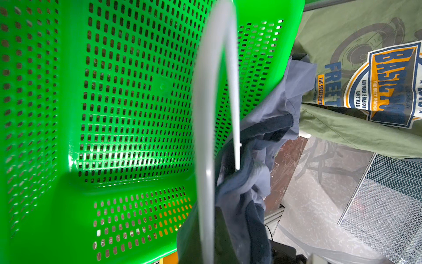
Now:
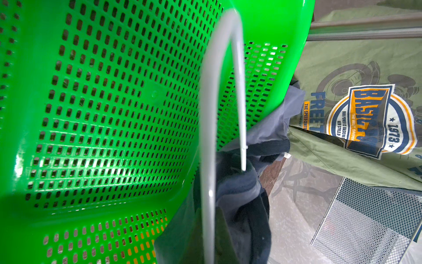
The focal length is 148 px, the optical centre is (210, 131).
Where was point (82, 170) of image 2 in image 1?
[113, 153]
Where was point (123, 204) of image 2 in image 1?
[148, 181]
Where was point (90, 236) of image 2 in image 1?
[125, 204]
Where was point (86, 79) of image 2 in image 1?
[107, 80]
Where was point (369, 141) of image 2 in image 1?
[395, 109]
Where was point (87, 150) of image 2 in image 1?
[115, 137]
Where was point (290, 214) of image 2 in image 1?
[316, 196]
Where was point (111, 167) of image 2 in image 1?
[135, 150]
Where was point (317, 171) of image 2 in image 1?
[344, 150]
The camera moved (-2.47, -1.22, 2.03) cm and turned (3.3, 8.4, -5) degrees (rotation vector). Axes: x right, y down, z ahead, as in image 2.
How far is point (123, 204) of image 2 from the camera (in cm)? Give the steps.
In image 1: (148, 181)
Lens distortion: small, but non-square pixels can throw off triangulation
Depth ~ 20.0 cm
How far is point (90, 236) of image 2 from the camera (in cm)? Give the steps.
In image 1: (125, 204)
Lens distortion: small, but non-square pixels can throw off triangulation
Depth ~ 16.1 cm
